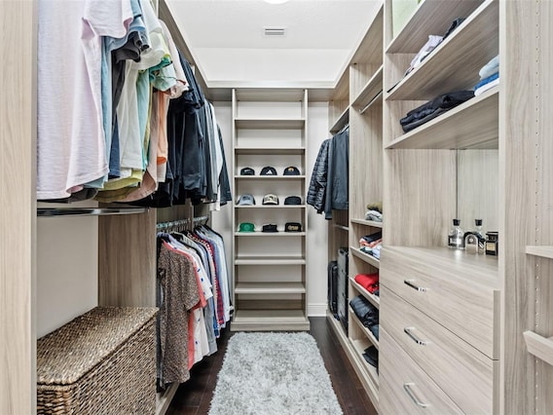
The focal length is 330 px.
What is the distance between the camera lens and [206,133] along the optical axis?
1.95 meters

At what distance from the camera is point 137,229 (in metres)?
1.61

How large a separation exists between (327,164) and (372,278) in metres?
1.07

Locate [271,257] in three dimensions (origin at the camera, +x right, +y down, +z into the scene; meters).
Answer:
(-0.05, 0.50, 3.28)

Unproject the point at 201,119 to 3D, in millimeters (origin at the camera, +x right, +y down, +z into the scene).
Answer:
(-425, -495, 1826)

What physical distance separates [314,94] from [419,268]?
2.31m

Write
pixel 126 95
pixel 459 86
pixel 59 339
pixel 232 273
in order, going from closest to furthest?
pixel 126 95, pixel 59 339, pixel 459 86, pixel 232 273

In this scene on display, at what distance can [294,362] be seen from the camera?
89.4 inches

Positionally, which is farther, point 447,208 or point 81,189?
point 447,208

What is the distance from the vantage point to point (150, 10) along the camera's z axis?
1021 mm

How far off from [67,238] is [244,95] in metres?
2.29

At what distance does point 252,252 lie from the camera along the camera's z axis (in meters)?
3.34

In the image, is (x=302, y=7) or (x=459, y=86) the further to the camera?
(x=302, y=7)

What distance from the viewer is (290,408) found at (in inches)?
69.3

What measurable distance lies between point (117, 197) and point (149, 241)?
0.48m

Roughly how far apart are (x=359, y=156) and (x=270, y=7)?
1498 millimetres

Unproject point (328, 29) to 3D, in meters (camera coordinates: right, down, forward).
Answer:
(0.49, -1.67, 3.07)

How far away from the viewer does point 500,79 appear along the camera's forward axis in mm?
877

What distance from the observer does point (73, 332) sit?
1.27m

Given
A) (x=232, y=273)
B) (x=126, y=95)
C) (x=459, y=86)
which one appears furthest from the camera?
(x=232, y=273)

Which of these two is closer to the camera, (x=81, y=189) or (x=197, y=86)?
(x=81, y=189)

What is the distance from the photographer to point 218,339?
8.82 ft

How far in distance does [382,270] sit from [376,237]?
55 centimetres
